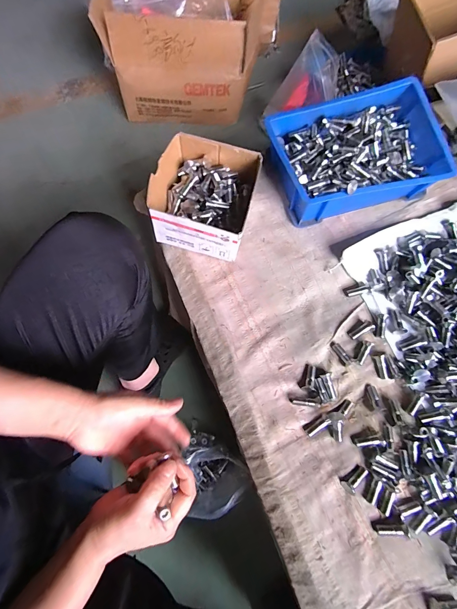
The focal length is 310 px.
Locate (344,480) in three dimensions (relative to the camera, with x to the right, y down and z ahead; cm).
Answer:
(14.5, 22.0, 39.0)

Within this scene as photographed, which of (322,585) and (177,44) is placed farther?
(177,44)

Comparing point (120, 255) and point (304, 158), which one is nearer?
point (120, 255)

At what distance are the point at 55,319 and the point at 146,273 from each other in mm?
126

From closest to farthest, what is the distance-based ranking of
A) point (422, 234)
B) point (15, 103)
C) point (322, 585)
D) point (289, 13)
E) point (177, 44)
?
1. point (322, 585)
2. point (422, 234)
3. point (177, 44)
4. point (15, 103)
5. point (289, 13)

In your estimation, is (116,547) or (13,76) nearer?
(116,547)

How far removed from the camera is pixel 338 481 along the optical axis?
39.3 cm

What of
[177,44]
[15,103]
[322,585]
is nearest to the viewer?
[322,585]

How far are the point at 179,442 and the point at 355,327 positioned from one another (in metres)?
0.29

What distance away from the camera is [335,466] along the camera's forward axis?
15.66 inches

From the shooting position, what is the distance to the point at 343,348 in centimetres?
45.9

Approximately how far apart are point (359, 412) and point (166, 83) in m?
0.95

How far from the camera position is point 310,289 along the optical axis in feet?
1.60

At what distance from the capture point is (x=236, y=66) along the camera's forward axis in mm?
845

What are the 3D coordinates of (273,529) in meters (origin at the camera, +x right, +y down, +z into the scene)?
(0.058, 0.287, 0.399)

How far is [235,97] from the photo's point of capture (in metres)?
0.91

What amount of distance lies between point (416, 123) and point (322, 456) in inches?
21.07

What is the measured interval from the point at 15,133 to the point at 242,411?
1160 mm

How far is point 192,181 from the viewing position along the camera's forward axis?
483 millimetres

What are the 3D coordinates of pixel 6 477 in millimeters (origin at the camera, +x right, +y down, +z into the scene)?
(-234, 183, 330)

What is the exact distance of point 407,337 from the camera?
0.47 meters

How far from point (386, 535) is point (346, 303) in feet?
0.99

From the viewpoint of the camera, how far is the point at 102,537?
11.46 inches
